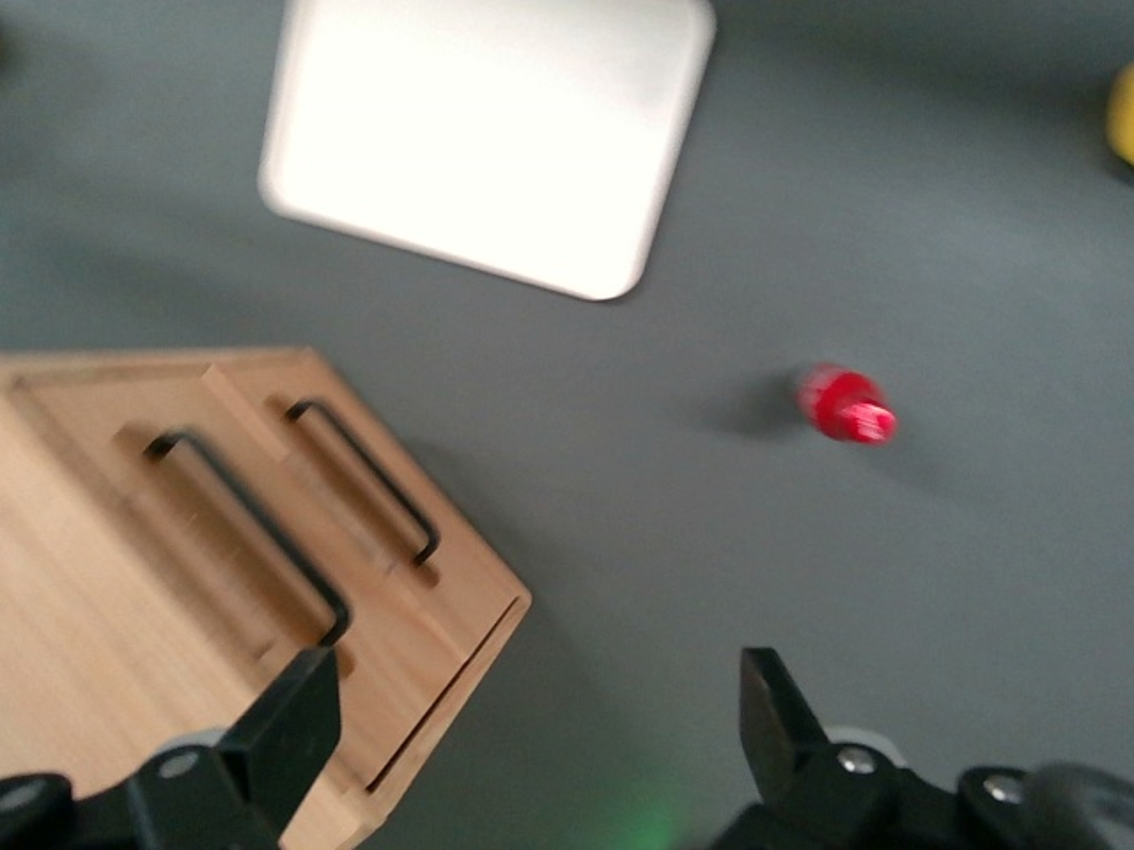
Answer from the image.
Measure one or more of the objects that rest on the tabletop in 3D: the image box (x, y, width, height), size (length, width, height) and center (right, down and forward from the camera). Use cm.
red bottle: [797, 363, 100, 81]; [4.8, 4.3, 16.2]; [21.1, -2.0, 52.5] cm

